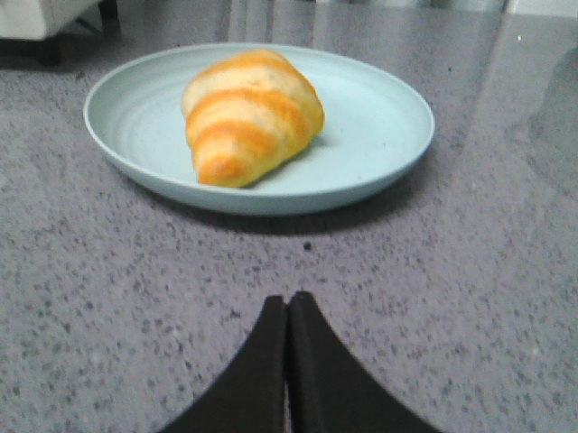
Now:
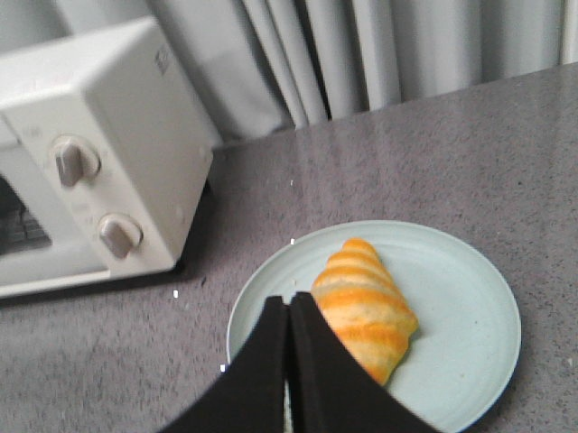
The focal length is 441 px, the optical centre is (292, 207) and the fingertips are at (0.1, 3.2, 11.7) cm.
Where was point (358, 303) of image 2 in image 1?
[264, 66]
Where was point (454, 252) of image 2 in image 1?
[378, 86]
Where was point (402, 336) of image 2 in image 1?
[304, 121]
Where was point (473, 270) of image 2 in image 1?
[394, 103]
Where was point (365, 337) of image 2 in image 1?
[262, 102]
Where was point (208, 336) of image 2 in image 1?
[67, 115]
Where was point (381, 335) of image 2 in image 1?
[282, 106]
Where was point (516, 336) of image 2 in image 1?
[422, 145]
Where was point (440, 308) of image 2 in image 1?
[349, 131]
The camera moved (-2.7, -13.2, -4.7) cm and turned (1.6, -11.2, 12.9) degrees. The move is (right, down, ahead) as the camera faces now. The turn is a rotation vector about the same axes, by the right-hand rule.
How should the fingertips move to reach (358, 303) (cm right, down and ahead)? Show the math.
Match in image 1: (264, 66)
Lens distortion: small
With the camera's turn undone = (264, 66) rotated by (-1.6, 11.2, -12.9) degrees = (320, 79)
Parallax in y = 79 - 303 = -224 px
Pixels from centre = 79 - 207 = -128 px
Depth = (focal length * move down - pixels from centre * move ahead) / parallax = (441 * (-13.2) - (-128) * (-4.7)) / (-224) = (-5821.2 - 601.6) / (-224) = -6422.8 / (-224) = 28.7 cm
Right of the camera = (x - centre x) * depth / focal length = (358 - 292) * 28.7 / 441 = 4.3 cm
Down from the camera = (y - centre y) * depth / focal length = (303 - 207) * 28.7 / 441 = 6.2 cm
Offset = (right, down, depth) - fingertips = (4.3, 6.2, 28.7) - (0.1, 3.2, 11.7) = (4.2, 3.0, 17.0) cm
Would the fingertips close on that exact spot? no
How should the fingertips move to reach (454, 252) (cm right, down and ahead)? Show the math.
Match in image 1: (378, 86)
Lens distortion: small
With the camera's turn undone = (378, 86) rotated by (-1.6, 11.2, -12.9) degrees = (440, 66)
Parallax in y = 66 - 252 = -186 px
Pixels from centre = 66 - 207 = -141 px
Depth = (focal length * move down - pixels from centre * move ahead) / parallax = (441 * (-13.2) - (-141) * (-4.7)) / (-186) = (-5821.2 - 662.7) / (-186) = -6483.9 / (-186) = 34.9 cm
Right of the camera = (x - centre x) * depth / focal length = (454 - 292) * 34.9 / 441 = 12.8 cm
Down from the camera = (y - centre y) * depth / focal length = (252 - 207) * 34.9 / 441 = 3.6 cm
Offset = (right, down, depth) - fingertips = (12.8, 3.6, 34.9) - (0.1, 3.2, 11.7) = (12.7, 0.4, 23.2) cm
Would the fingertips close on that exact spot? no
